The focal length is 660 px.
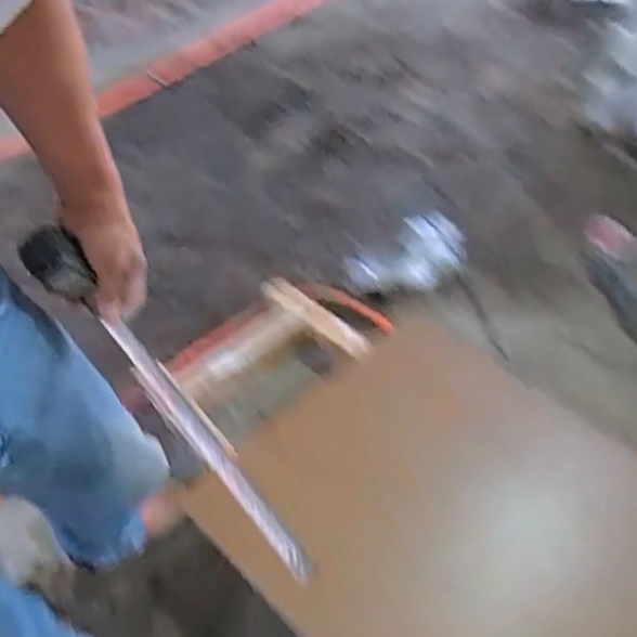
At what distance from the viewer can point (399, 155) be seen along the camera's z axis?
1.827 metres

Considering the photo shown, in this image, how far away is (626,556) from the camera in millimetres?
1046

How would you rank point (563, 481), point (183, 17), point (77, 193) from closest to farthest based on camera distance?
1. point (77, 193)
2. point (563, 481)
3. point (183, 17)

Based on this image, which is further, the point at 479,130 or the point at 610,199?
the point at 479,130

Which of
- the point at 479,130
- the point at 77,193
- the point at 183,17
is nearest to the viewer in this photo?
the point at 77,193

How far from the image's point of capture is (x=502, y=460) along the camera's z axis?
4.044 feet

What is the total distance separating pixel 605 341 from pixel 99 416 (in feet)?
3.805

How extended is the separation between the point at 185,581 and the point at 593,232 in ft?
3.811

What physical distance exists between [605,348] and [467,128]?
76.1 centimetres

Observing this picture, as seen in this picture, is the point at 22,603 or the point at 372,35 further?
the point at 372,35

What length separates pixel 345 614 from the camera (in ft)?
3.501

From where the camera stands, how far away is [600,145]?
1750 millimetres

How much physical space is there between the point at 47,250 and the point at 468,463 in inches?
35.34

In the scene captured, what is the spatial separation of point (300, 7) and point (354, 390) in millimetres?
1558

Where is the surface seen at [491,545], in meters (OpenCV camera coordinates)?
(0.297, 0.390, 1.130)

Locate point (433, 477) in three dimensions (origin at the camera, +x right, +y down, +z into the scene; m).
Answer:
(0.215, 0.296, 1.225)

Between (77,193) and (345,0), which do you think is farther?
(345,0)

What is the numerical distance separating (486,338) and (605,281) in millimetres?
312

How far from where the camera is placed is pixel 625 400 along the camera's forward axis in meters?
1.306

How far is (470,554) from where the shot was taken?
112.3 cm

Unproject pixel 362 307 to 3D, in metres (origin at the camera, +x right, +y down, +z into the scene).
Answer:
(0.101, -0.026, 1.507)

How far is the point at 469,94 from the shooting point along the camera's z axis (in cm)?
191.5

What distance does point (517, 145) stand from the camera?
5.980ft
